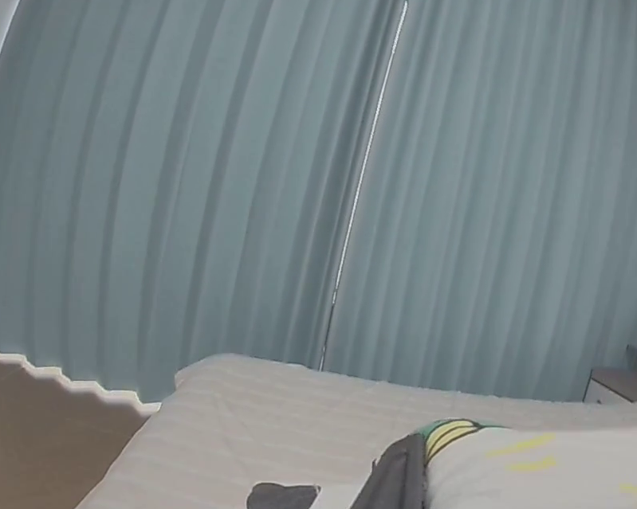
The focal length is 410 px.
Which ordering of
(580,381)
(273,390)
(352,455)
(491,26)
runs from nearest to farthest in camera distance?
1. (352,455)
2. (273,390)
3. (491,26)
4. (580,381)

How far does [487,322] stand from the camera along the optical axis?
160.2 centimetres

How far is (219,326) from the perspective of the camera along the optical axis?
1.622 meters

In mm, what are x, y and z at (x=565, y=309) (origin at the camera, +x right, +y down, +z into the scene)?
(1070, 258, 1596)

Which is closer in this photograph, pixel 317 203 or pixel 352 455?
pixel 352 455

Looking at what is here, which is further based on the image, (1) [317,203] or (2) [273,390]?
(1) [317,203]

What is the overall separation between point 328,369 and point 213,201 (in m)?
0.777

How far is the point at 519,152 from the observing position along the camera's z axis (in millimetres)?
1533

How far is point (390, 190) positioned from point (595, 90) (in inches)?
42.27

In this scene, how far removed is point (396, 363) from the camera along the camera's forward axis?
161.6cm

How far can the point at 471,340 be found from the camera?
5.270 ft

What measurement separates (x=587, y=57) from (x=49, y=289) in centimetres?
254.8

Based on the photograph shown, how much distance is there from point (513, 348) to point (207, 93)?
5.300 feet

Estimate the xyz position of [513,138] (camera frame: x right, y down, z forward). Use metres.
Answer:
(0.789, -0.480, 1.529)

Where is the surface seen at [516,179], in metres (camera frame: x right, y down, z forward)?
(0.801, -0.309, 1.545)

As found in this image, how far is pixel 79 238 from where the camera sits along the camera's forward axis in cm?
162.3

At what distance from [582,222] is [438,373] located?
3.000ft

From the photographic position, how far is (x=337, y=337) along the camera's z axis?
5.285 feet

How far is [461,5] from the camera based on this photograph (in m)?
1.475

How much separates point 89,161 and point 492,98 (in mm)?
1642

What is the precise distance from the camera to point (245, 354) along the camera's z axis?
162.5cm

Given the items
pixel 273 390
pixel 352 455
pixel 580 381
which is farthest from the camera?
pixel 580 381

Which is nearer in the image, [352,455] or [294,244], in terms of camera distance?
[352,455]
